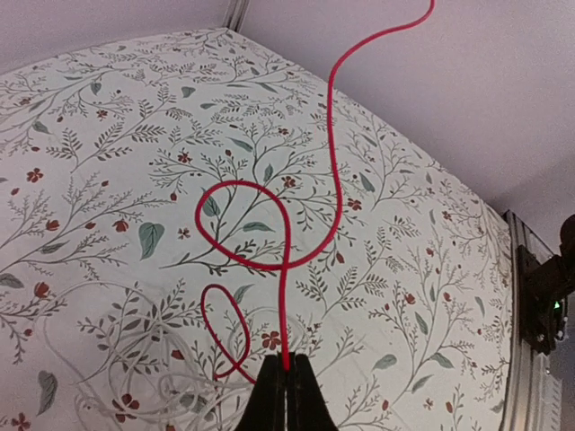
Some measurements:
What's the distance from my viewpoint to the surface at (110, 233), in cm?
20.1 cm
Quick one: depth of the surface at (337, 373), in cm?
19.3 cm
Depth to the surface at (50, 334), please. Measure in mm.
139 mm
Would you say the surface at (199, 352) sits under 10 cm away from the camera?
No
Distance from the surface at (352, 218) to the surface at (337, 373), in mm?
159 mm
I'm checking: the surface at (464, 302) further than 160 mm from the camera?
Yes
